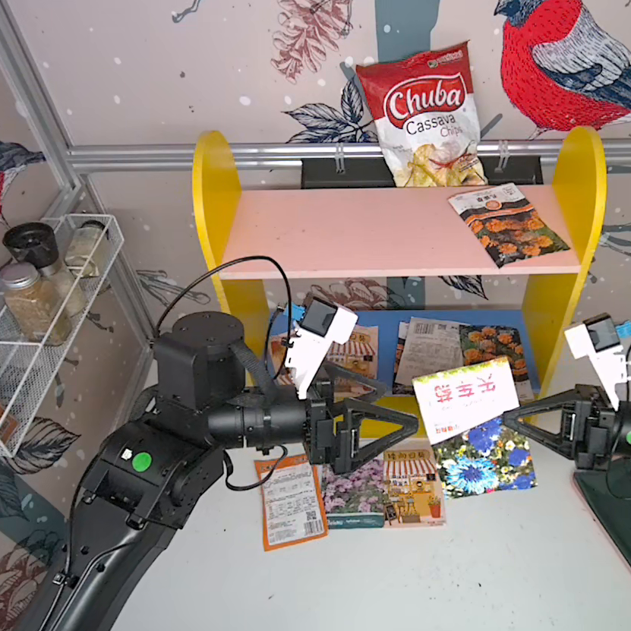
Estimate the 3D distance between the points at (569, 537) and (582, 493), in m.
0.087
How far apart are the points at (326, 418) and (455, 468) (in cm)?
19.0
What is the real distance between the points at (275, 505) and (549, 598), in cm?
47.3
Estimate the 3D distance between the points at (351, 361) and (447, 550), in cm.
36.2
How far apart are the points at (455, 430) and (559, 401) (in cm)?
11.4
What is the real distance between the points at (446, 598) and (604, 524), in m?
0.299
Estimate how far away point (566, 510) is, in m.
0.954
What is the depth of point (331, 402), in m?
0.546
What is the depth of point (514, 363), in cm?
97.8
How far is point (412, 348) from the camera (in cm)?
99.8
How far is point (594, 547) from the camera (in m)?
0.909
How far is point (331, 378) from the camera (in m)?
0.598
